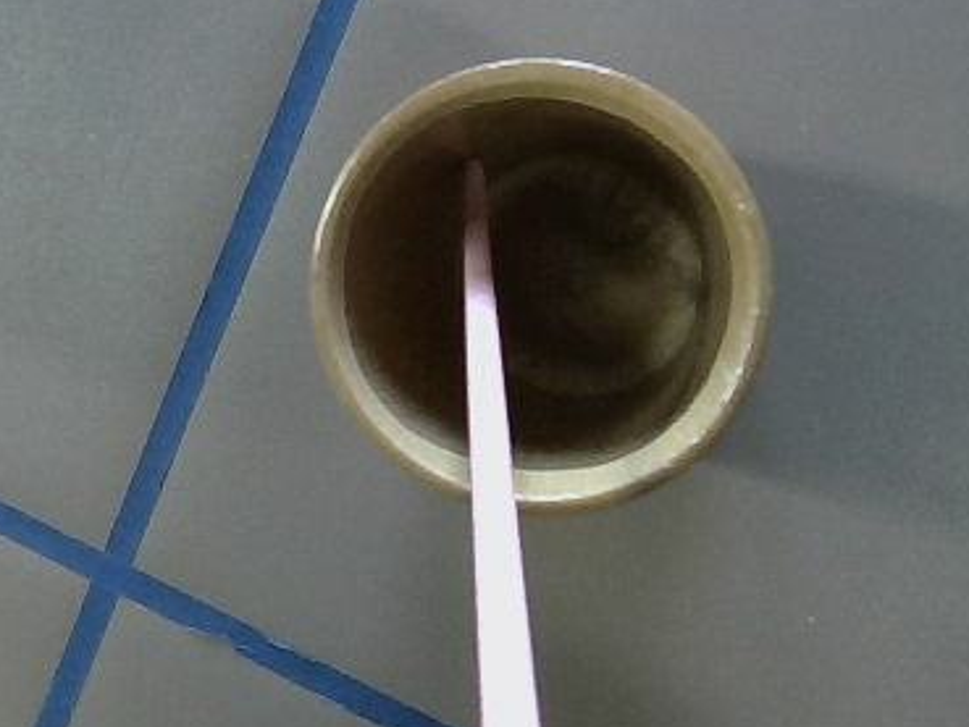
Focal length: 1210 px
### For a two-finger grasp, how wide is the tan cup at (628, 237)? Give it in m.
0.083 meters

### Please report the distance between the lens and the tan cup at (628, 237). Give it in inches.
13.2 inches

